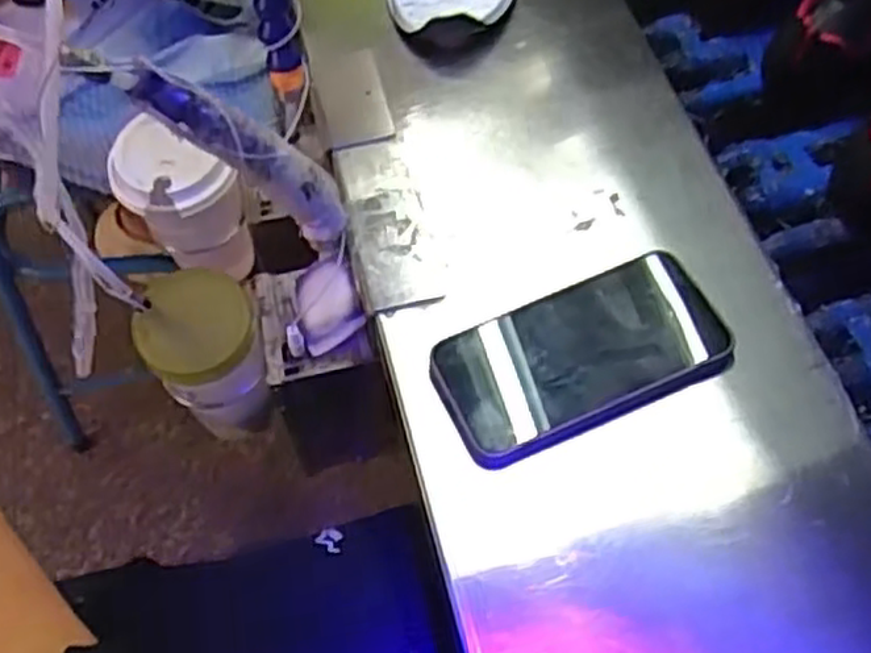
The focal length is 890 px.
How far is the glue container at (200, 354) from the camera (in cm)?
60.9
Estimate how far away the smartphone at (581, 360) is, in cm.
50.2
